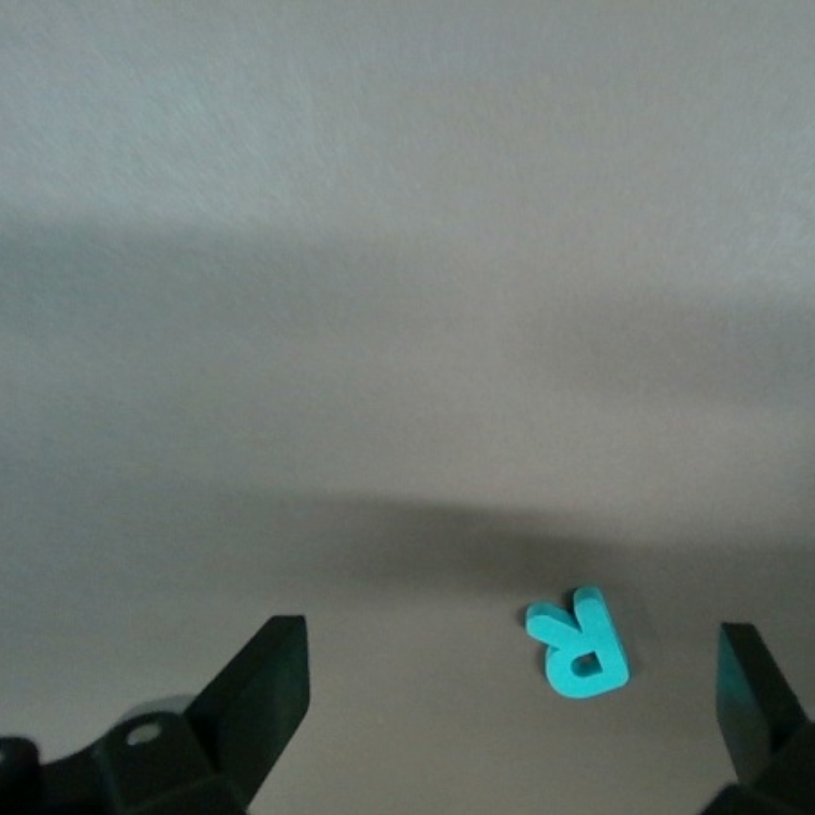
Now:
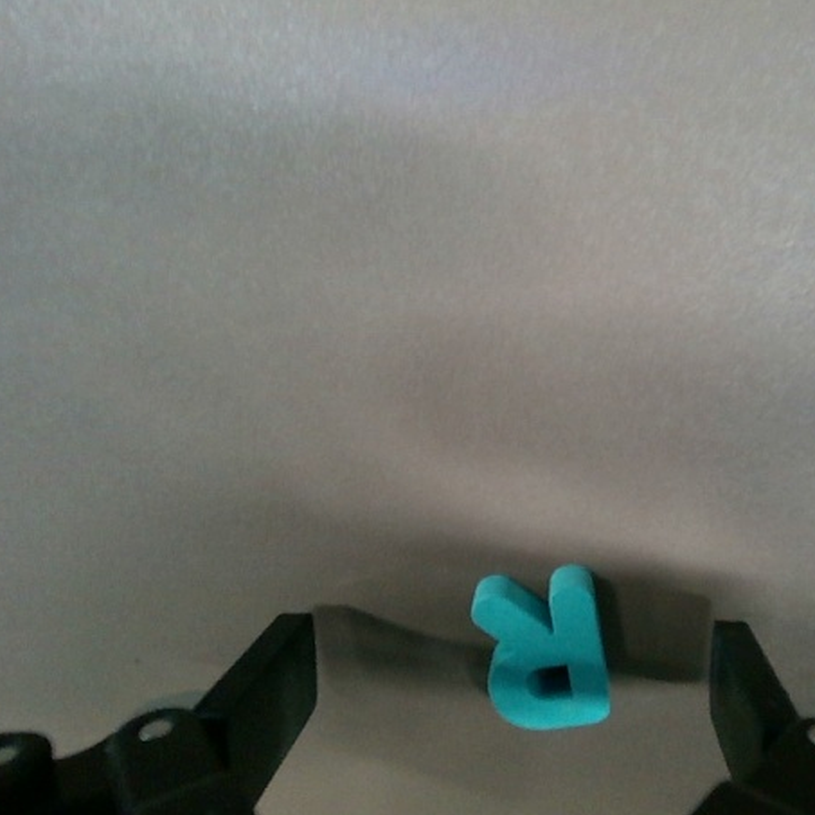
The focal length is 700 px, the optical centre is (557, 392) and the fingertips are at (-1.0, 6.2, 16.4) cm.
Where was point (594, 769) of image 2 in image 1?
[628, 718]
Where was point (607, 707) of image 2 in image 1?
[627, 675]
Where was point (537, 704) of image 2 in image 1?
[578, 680]
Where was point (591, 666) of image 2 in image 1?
[612, 649]
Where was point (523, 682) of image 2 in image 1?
[568, 667]
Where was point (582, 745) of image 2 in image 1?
[614, 705]
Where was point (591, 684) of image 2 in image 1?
[614, 661]
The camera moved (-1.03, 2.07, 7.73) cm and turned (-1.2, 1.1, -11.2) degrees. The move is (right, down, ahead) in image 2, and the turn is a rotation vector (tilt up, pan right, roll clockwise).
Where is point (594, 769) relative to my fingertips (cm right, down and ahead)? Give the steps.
In image 1: (628, 718)
Lens distortion: small
Without the rotation = (628, 718) rotated by (1.2, -1.1, 11.2) degrees = (551, 706)
Shift in y = 706 - 769 = -63 px
Pixels from centre = 706 - 392 = 314 px
Depth = (focal length × move down - pixels from centre × move ahead) / shift = (700 × 2.07 - 314 × 7.73) / (-63) = (1449 - 2427.22) / (-63) = -978.22 / (-63) = 15.5 cm
Right of the camera = (x - centre x) × depth / focal length = (594 - 557) × 15.5 / 700 = 0.8 cm
Down from the camera = (y - centre y) × depth / focal length = (769 - 392) × 15.5 / 700 = 8.3 cm
Offset = (right, down, depth) - fingertips = (0.8, 8.3, 15.5) - (-1.0, 6.2, 16.4) = (1.8, 2.1, -0.9) cm
Between the fingers? no
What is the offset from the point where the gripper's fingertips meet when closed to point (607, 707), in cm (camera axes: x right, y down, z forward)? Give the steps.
In image 1: (627, 675)
Lens distortion: small
Without the rotation = (627, 675) rotated by (1.2, -1.1, 11.2) degrees = (559, 665)
Shift in x = 559 - 607 = -48 px
Pixels from centre = 559 - 557 = 2 px
Depth = (focal length × move right - pixels from centre × move ahead) / shift = (700 × (-1.03) - 2 × 7.73) / (-48) = (-721 - 15.46) / (-48) = -736.46 / (-48) = 15.3 cm
Right of the camera = (x - centre x) × depth / focal length = (607 - 557) × 15.3 / 700 = 1.1 cm
Down from the camera = (y - centre y) × depth / focal length = (707 - 392) × 15.3 / 700 = 6.9 cm
Offset = (right, down, depth) - fingertips = (1.1, 6.9, 15.3) - (-1.0, 6.2, 16.4) = (2.1, 0.7, -1.1) cm
Between the fingers? maybe
